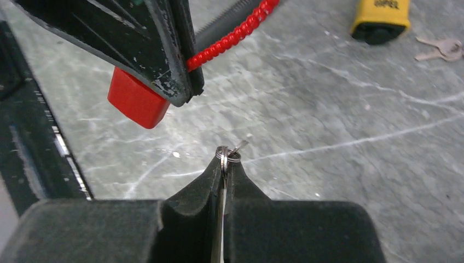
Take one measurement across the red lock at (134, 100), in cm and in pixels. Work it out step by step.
Real size: about 3.5 cm
Endpoints: (111, 83), (161, 119)
Size in the image = sqrt((161 - 111)^2 + (119 - 83)^2) = 62 px
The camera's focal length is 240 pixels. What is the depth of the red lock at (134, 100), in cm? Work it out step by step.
Depth = focal length * real size / size in the image = 240 * 3.5 / 62 = 13.5 cm
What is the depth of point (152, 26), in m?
0.10
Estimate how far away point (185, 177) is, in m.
0.29
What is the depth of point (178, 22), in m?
0.11
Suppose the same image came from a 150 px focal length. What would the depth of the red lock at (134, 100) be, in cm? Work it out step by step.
Depth = focal length * real size / size in the image = 150 * 3.5 / 62 = 8.5 cm
